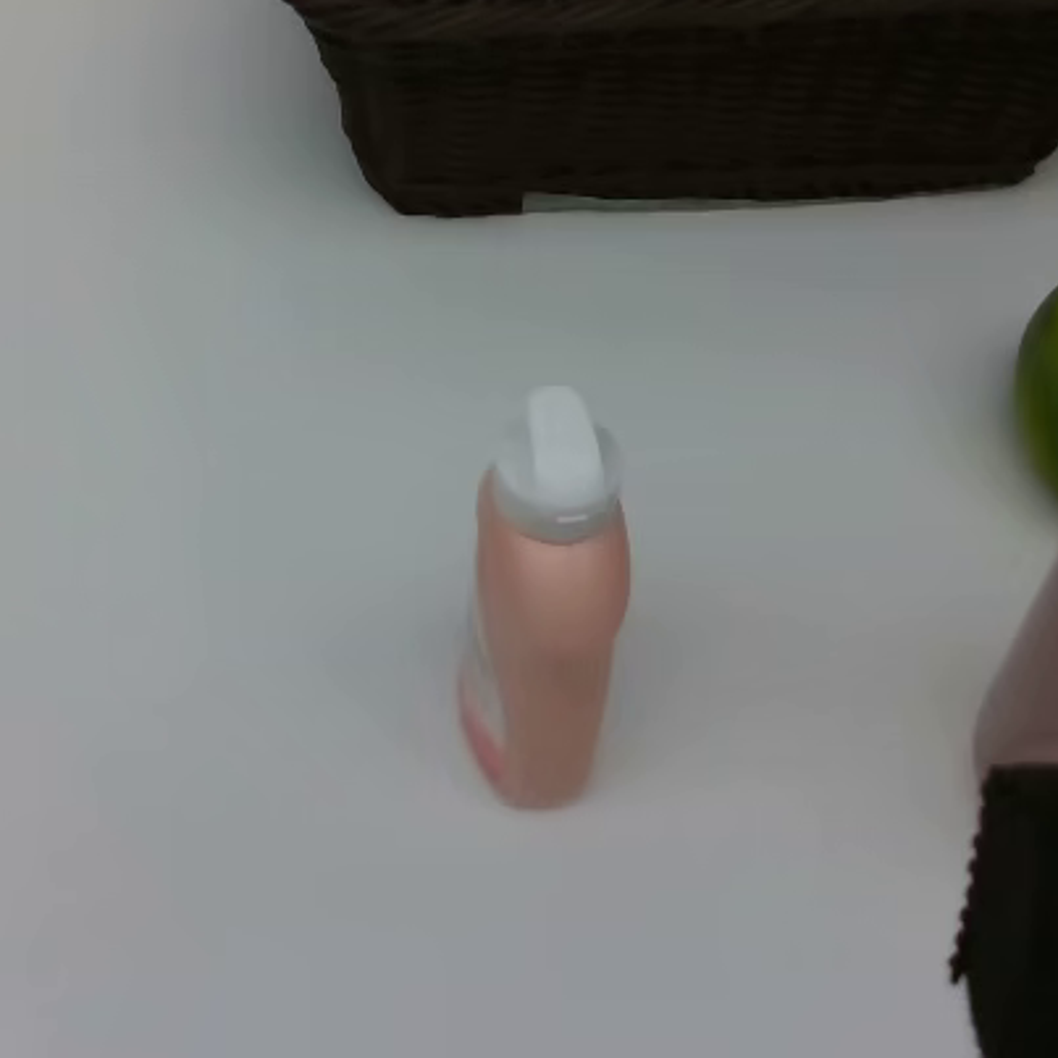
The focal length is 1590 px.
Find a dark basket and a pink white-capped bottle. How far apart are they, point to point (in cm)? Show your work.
Dark basket: at (710, 90), depth ≈ 48.7 cm
Pink white-capped bottle: at (552, 615), depth ≈ 34.1 cm
Offset across the image ≈ 15.7 cm
Depth offset = 48.7 − 34.1 = 14.6 cm
Distance = √(offset across the image² + depth offset²) = √(15.7² + 14.6²) = 21.4 cm
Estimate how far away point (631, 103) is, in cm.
49.0
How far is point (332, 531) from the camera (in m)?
0.46
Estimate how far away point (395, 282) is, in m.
0.52
